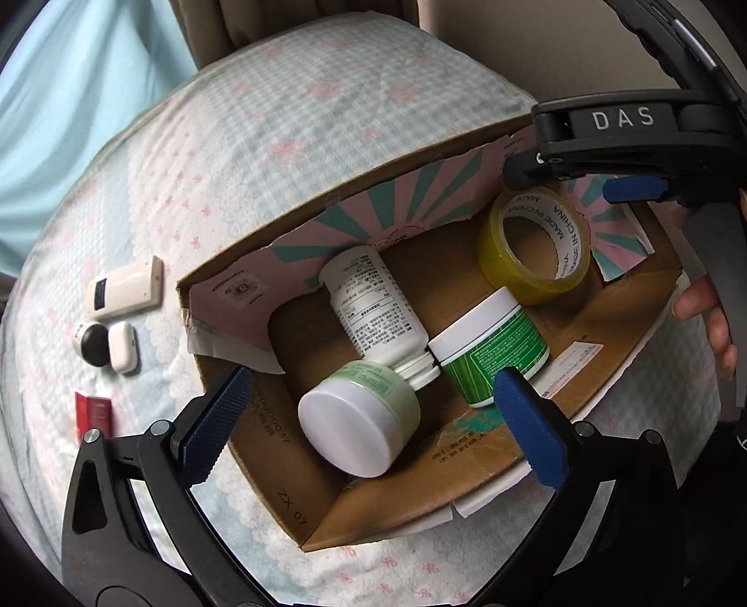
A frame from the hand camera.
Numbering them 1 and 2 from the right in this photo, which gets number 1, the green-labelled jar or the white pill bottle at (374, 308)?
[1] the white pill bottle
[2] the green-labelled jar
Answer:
[2]
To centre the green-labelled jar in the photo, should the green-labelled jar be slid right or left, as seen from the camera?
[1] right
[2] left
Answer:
[2]
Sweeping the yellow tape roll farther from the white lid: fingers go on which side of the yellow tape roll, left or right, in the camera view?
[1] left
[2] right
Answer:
[1]
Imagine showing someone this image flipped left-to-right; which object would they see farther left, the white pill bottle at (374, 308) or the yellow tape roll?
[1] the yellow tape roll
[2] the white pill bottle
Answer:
[1]
